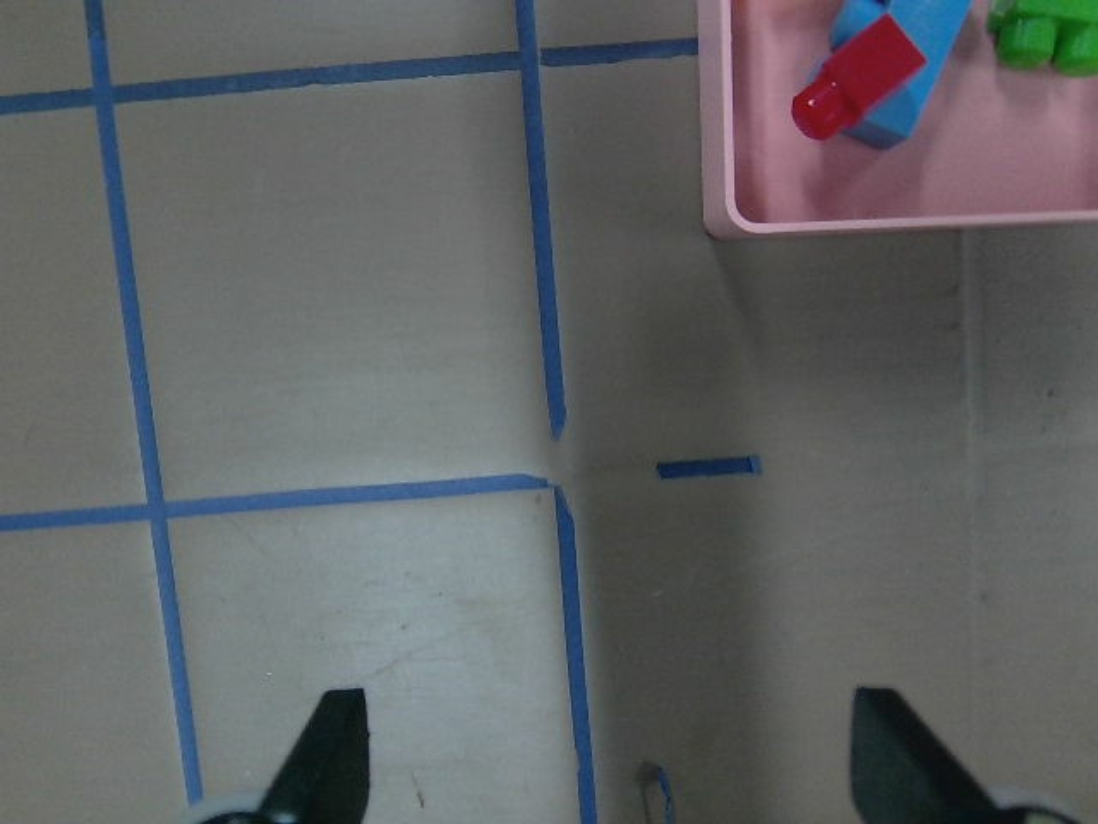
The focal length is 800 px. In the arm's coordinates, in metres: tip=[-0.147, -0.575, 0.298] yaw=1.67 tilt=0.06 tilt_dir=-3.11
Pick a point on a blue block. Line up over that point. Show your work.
Blue block: pixel (932, 38)
Going straight down, the gripper lands at: (577, 482)
Offset right in the image ≈ 0.184 m
Offset up in the image ≈ 0.233 m
Image right, in the arm's axes = (cos(yaw), sin(yaw)) = (cos(1.67), sin(1.67)) = (-0.099, 0.995)
Image up, in the arm's axes = (-sin(yaw), cos(yaw)) = (-0.995, -0.099)
Move = offset right × image right + offset up × image up = 0.184 × (-0.099, 0.995) + 0.233 × (-0.995, -0.099) = (-0.250, 0.160) m
Goal = tip + move = (-0.147, -0.575) + (-0.250, 0.160) = (-0.397, -0.415) m
Distance to move = √((-0.250)² + 0.160²) = 0.297 m
Already lined up (within 0.02 m)? 0.297 ≥ 0.02, so no
